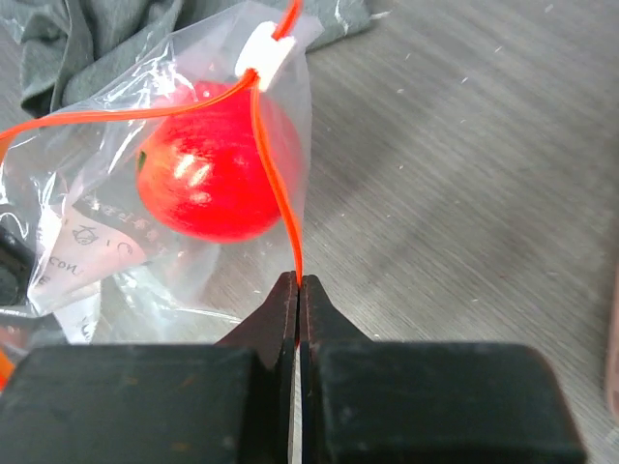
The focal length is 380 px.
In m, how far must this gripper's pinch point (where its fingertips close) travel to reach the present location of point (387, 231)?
0.135

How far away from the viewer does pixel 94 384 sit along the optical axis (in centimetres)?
3.2

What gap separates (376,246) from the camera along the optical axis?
10.67 inches

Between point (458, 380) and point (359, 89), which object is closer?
point (458, 380)

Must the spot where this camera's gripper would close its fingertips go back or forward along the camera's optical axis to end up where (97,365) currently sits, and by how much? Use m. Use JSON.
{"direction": "back", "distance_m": 0.117}

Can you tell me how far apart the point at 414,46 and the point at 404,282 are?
0.166 m

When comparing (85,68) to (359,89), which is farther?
(85,68)

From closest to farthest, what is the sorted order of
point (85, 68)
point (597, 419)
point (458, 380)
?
point (458, 380), point (597, 419), point (85, 68)

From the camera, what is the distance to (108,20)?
32.6 cm

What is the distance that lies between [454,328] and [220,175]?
18.6 centimetres

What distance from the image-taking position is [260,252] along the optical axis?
301 millimetres

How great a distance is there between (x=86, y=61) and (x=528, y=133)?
0.353 m

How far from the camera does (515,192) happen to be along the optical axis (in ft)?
0.795

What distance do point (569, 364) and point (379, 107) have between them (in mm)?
207

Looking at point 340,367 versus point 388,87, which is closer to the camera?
point 340,367

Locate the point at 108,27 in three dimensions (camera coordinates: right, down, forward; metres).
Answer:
(-0.170, -0.182, 0.328)

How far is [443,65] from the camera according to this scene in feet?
0.847

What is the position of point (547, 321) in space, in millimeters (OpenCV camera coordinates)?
(152, 53, 235)

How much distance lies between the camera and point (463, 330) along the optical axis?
251 mm

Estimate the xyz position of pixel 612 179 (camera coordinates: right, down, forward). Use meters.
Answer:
(0.185, -0.034, 0.225)

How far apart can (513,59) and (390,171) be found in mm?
105

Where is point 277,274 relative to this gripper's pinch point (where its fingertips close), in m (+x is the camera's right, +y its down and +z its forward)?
(-0.019, 0.012, 0.147)

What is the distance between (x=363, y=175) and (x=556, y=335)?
0.528 ft

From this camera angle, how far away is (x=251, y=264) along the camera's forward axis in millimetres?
303

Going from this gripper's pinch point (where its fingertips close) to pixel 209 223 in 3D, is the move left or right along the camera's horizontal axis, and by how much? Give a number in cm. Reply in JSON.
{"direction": "left", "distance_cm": 4.0}

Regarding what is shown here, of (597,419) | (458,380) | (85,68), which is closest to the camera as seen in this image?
(458,380)

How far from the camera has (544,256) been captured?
0.236 metres
